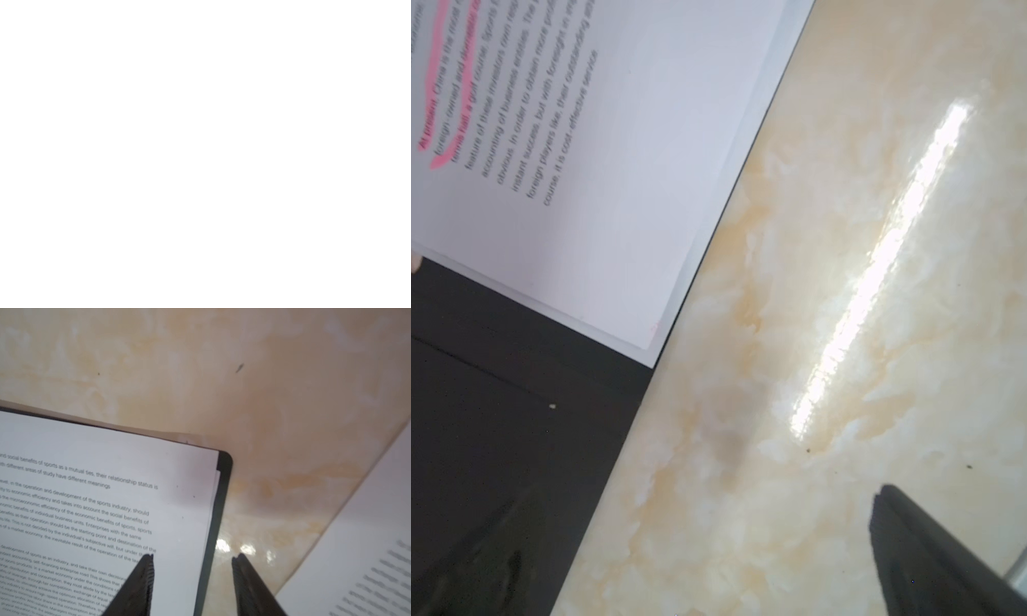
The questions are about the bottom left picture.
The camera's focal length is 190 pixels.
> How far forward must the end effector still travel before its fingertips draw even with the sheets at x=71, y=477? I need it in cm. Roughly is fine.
That'd be 5 cm.
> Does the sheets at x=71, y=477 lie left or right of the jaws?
Hmm, left.
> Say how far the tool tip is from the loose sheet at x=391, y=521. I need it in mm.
106 mm in a straight line.
